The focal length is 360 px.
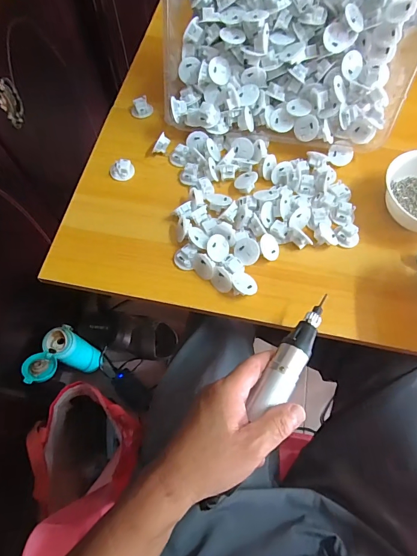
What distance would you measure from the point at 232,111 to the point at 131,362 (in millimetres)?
622

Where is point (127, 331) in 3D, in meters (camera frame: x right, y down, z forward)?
(-0.194, 0.127, 0.848)

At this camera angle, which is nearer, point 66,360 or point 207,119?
point 207,119

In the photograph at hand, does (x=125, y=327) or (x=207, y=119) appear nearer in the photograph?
(x=207, y=119)

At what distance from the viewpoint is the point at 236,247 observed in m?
0.44

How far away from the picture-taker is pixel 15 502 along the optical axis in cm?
70.6

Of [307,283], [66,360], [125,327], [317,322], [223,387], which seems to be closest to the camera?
[223,387]

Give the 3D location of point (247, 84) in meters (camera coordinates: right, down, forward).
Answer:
(0.052, -0.255, 0.469)

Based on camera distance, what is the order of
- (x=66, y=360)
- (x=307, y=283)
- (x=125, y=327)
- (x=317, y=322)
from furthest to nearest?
(x=125, y=327) > (x=66, y=360) > (x=307, y=283) > (x=317, y=322)

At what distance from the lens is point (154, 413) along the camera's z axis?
0.50 metres

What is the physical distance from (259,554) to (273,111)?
1.717 feet

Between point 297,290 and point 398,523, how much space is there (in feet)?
0.90

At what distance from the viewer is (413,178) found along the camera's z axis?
1.547 ft

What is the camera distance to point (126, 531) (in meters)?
0.26

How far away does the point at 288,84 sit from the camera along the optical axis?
0.47m

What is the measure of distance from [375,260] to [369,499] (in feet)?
0.92

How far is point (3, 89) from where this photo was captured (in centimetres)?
49.8

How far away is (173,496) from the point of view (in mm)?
266

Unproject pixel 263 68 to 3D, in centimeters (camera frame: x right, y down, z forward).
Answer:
(7.1, -27.0, 45.9)

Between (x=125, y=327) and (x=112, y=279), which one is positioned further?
(x=125, y=327)

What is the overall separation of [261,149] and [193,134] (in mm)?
96

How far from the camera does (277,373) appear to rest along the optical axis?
339 millimetres

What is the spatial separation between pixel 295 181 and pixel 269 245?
98 millimetres
